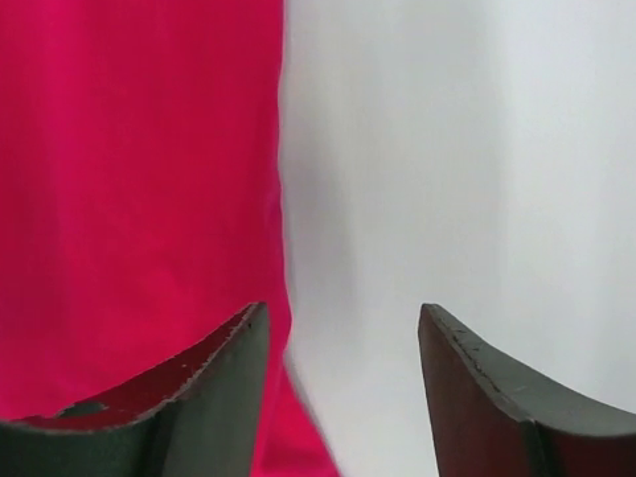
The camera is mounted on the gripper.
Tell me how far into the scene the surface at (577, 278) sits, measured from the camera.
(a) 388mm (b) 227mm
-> b
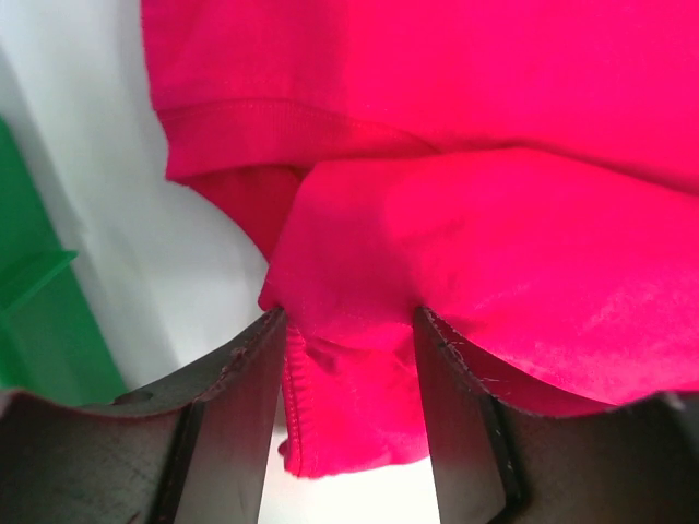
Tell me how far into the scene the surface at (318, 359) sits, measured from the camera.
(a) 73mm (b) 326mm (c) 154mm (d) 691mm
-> c
